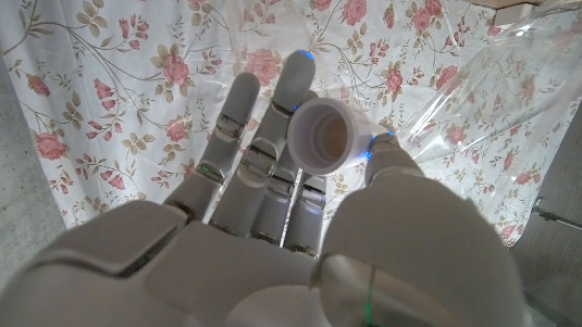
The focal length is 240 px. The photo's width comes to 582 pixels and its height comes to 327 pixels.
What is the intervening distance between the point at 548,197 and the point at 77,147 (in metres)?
2.479

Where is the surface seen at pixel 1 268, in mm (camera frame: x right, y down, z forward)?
(-636, 214, 495)

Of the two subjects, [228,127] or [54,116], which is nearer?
[228,127]

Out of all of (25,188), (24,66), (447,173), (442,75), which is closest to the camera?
(24,66)

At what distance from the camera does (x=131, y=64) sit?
52.0cm

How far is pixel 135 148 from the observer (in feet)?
1.866

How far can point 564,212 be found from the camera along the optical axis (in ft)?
5.250

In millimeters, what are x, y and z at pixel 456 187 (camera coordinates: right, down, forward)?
(626, 87, 938)

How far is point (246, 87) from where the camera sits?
12.8cm

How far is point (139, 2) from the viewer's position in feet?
1.641

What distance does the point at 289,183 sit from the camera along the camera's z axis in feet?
0.452

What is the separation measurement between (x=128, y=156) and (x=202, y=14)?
0.345m

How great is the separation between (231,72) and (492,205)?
1134 millimetres

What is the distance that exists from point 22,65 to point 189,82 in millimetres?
306

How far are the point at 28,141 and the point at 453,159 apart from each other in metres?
1.292

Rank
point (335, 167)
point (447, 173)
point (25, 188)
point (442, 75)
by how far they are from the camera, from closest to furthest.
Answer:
1. point (335, 167)
2. point (25, 188)
3. point (442, 75)
4. point (447, 173)

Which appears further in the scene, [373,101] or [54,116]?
[373,101]

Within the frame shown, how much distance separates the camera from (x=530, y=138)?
0.969m

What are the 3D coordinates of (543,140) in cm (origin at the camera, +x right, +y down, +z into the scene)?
(97.5, -7.7, 98.1)

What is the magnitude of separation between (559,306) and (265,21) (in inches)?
96.90

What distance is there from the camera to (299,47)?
62.7 cm

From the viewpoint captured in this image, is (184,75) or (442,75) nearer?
(184,75)

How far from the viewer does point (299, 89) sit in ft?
0.398
